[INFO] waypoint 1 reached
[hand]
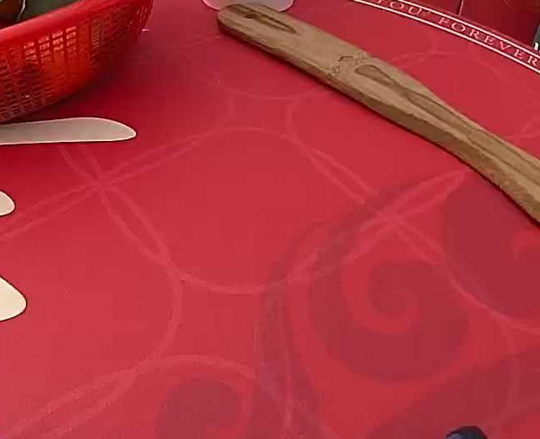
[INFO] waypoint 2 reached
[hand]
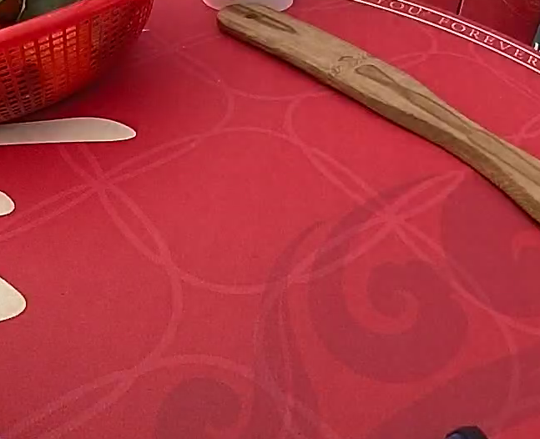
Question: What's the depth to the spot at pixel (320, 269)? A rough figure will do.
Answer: about 0.14 metres

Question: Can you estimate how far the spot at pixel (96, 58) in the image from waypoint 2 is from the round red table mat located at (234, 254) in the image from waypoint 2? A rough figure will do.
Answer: about 0.10 metres

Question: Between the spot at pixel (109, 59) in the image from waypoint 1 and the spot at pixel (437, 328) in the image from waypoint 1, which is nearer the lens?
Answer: the spot at pixel (437, 328) in the image from waypoint 1

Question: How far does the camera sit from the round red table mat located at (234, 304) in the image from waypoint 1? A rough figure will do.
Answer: about 0.13 metres

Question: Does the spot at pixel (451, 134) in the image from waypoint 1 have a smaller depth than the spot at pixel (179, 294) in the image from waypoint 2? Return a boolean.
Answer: false

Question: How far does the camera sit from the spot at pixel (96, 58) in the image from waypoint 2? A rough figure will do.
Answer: about 0.18 metres

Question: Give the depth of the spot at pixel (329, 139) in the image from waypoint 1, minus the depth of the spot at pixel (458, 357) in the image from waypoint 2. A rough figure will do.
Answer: 0.06 metres

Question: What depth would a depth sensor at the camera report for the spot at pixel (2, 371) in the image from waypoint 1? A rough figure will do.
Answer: about 0.11 metres

